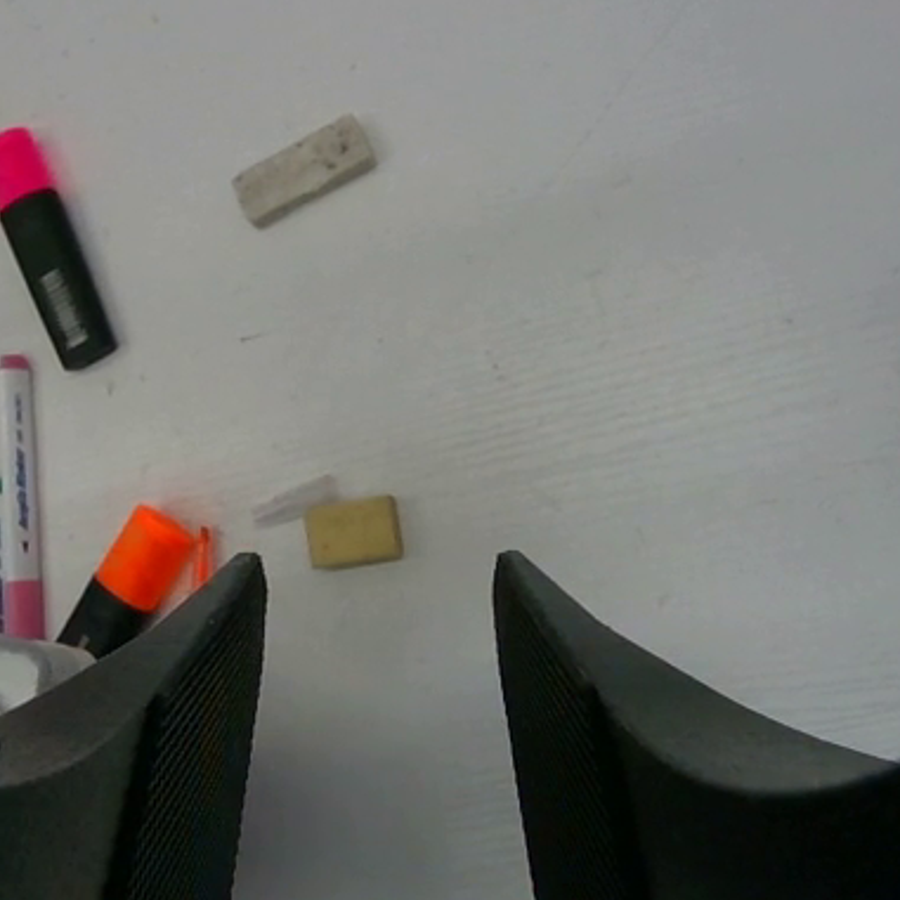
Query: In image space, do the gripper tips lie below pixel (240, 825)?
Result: No.
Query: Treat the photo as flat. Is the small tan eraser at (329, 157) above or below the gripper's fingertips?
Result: Above.
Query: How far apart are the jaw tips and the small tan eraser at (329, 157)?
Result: 23.9 centimetres.
